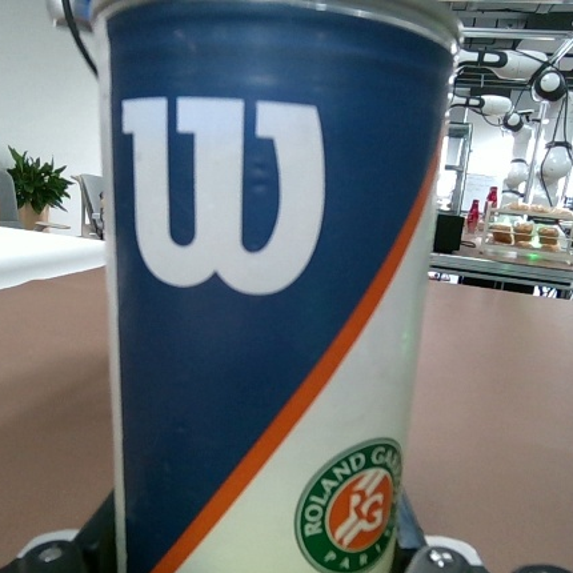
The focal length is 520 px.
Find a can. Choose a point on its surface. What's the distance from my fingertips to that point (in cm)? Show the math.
Where the fingertips would meet: at (260, 520), depth ~ 16.4 cm
Can: at (272, 127), depth ~ 7.0 cm
Ahead = object depth - fingertip depth = 7.0 - 16.4 = -9.4 cm
Right of the fingertips ~ 0.8 cm
Down from the fingertips ~ -8.9 cm
Distance = sqrt(ahead**2 + right**2 + down**2) = sqrt((-9.4)**2 + 0.8**2 + (-8.9)**2) = 13.0 cm
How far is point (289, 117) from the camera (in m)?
0.07
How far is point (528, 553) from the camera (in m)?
0.28
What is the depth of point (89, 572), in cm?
11.4
